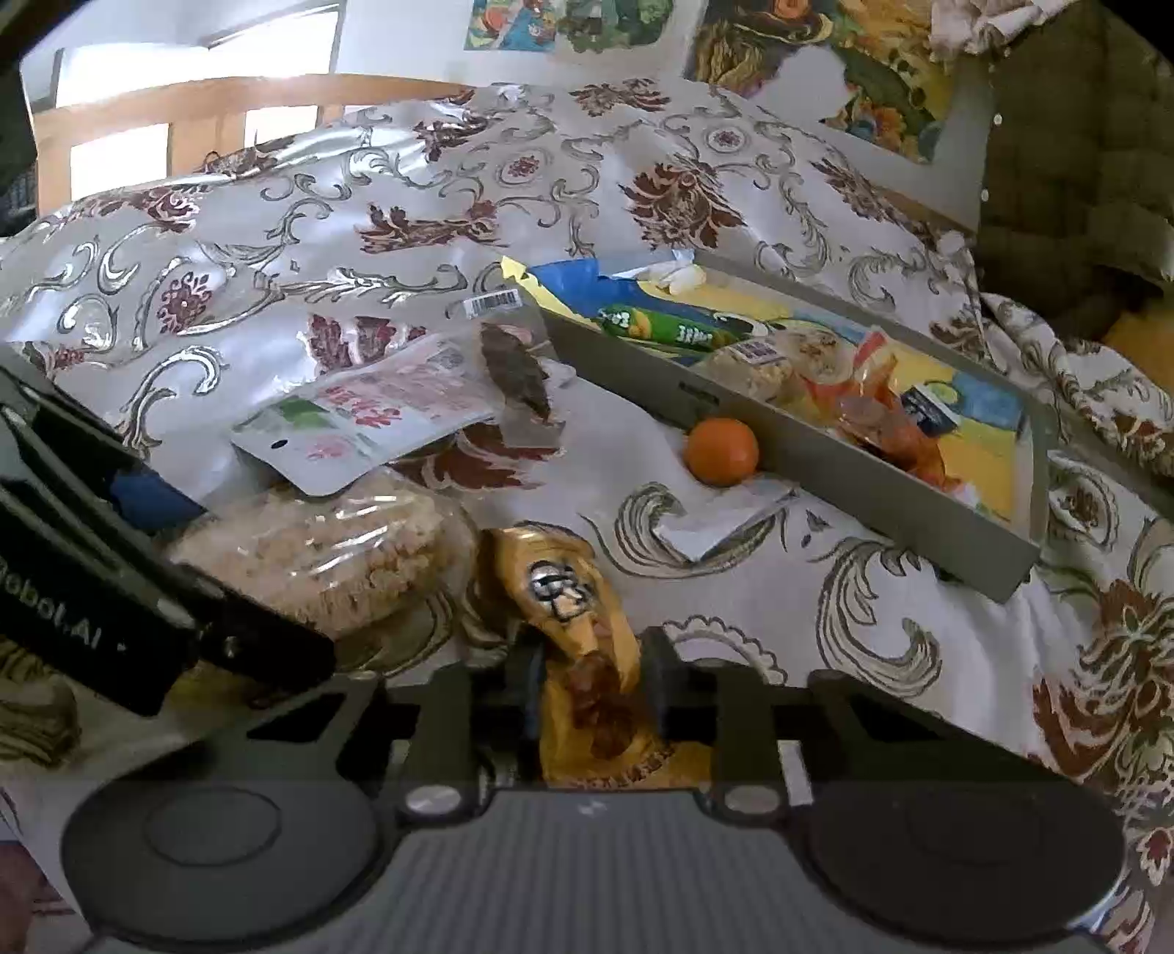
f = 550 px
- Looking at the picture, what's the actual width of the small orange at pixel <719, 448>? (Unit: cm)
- 3.4 cm
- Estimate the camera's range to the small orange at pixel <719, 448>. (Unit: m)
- 0.238 m
